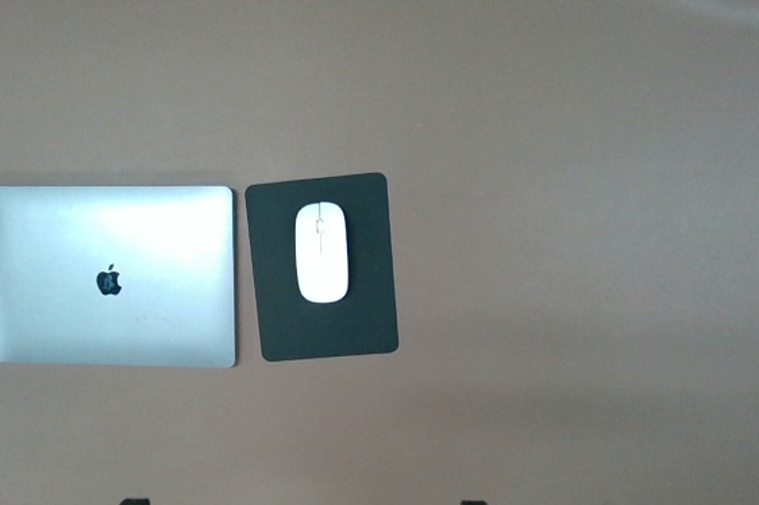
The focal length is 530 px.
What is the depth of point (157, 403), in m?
0.644
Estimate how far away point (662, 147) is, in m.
0.574
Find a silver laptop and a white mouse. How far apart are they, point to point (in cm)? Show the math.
Silver laptop: pixel (107, 276), depth ≈ 61.7 cm
White mouse: pixel (320, 223), depth ≈ 59.1 cm
Gap in the image plane ≈ 26.0 cm
Depth gap = 61.7 − 59.1 = 2.6 cm
Total distance = √(gap in the image plane² + depth gap²) = √(26.0² + 2.6²) = 26.1 cm
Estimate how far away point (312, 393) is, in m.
0.633
